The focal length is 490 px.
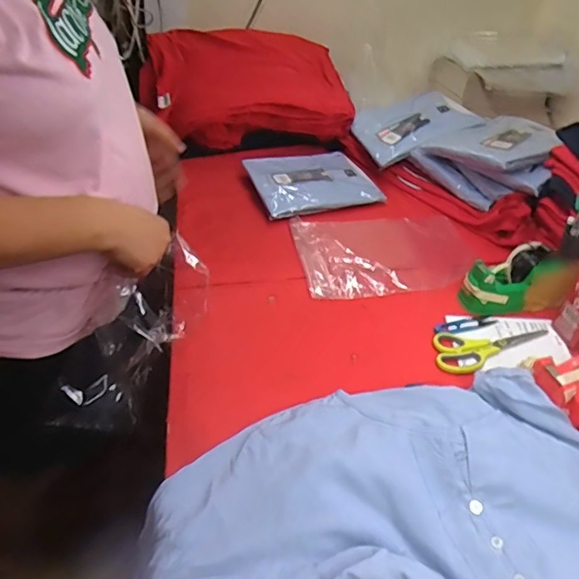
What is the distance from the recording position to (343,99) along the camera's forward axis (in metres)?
1.247

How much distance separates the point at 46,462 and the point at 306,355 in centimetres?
43.9

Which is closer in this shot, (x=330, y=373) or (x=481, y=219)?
(x=330, y=373)

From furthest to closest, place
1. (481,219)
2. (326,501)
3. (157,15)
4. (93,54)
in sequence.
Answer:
1. (157,15)
2. (481,219)
3. (93,54)
4. (326,501)

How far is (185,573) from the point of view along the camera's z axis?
0.460m

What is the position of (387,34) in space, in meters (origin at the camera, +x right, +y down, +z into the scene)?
(0.294, -0.759, 1.468)

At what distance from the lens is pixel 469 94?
1.342 meters

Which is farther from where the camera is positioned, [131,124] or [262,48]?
[262,48]

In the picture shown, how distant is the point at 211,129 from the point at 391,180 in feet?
1.340

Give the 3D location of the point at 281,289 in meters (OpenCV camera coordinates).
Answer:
(-0.014, -0.001, 0.810)

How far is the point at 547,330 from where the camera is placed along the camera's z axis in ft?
2.457

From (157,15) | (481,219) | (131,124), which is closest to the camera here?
(131,124)

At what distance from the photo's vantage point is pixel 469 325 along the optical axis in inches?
29.53

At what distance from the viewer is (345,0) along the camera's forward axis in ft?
4.589

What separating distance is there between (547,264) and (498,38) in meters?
0.981

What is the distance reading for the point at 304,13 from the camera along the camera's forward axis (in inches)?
54.78

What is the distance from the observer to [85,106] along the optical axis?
544mm

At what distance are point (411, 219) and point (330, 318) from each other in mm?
347

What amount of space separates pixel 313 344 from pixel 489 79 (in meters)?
0.987

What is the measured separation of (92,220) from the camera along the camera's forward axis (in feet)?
1.779

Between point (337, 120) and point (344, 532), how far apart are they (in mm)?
947

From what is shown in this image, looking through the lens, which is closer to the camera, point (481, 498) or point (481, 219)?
point (481, 498)

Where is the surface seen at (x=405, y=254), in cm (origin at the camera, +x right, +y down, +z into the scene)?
(21.3, -6.4, 90.1)
